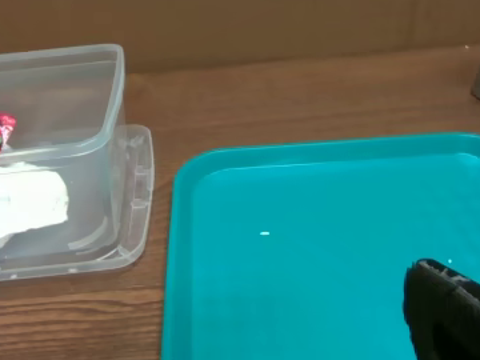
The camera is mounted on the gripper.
<question>Which direction and how far sideways to align the fingertips with the tray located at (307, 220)? Round it.</question>
<answer>right 3 inches</answer>
<question>How far does the TCP still need to travel forward to reach the level of the tray? Round it.</question>
<answer>8 inches</answer>
